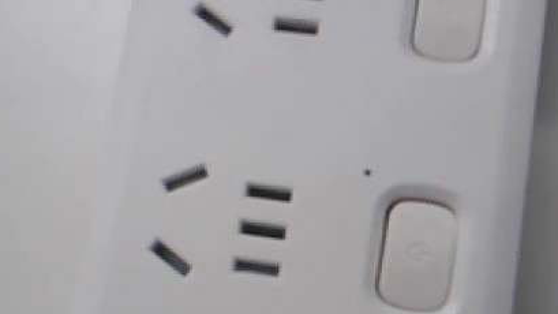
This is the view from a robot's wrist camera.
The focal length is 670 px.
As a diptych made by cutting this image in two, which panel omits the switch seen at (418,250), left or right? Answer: left
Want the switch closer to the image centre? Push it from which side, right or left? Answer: right
